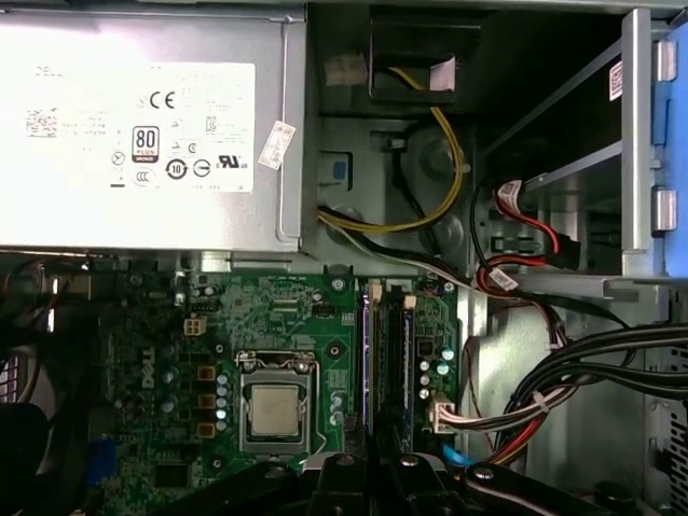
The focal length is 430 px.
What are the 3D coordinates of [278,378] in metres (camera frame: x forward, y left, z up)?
(0.272, 0.042, -0.077)

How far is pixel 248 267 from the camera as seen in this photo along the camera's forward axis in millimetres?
283

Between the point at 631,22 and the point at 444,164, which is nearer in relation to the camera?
the point at 631,22

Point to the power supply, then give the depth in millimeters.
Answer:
[140,120], 139 millimeters

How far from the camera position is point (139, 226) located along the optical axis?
138mm

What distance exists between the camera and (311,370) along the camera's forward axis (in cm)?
27.4

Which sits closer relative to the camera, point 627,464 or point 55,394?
point 55,394

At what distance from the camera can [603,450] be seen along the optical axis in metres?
0.301

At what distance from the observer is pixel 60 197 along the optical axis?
0.137 meters

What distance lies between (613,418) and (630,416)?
13mm

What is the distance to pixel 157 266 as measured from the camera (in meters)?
0.284

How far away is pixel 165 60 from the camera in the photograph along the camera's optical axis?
0.456 feet

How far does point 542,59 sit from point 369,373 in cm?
19.5

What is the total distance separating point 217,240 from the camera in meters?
0.138

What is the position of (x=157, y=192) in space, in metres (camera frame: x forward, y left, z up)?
(0.138, 0.060, 0.021)

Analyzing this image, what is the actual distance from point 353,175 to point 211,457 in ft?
0.685

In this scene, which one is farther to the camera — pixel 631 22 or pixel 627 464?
pixel 627 464
